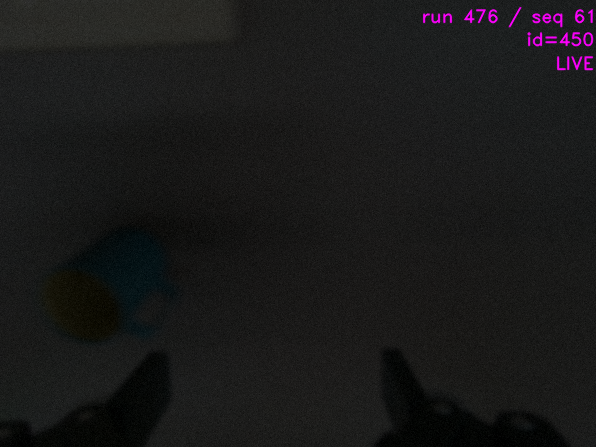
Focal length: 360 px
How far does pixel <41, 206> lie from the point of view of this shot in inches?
roughly 14.6 inches
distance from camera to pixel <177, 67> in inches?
roughly 12.6 inches
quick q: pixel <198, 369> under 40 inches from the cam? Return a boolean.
true
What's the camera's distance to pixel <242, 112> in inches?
roughly 13.1 inches
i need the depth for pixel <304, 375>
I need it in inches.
roughly 17.1 inches
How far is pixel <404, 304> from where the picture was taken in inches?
roughly 15.3 inches
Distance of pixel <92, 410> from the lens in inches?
roughly 4.2 inches
